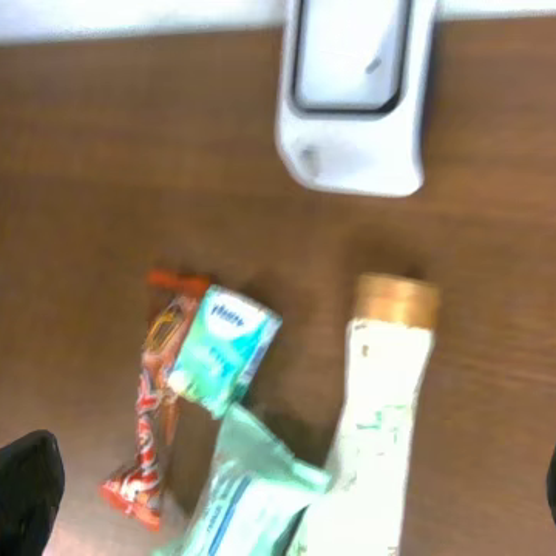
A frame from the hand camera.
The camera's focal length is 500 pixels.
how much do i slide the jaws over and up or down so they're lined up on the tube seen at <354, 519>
0.027 m to the right and 0.157 m down
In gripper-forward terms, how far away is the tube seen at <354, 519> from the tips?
0.116 m
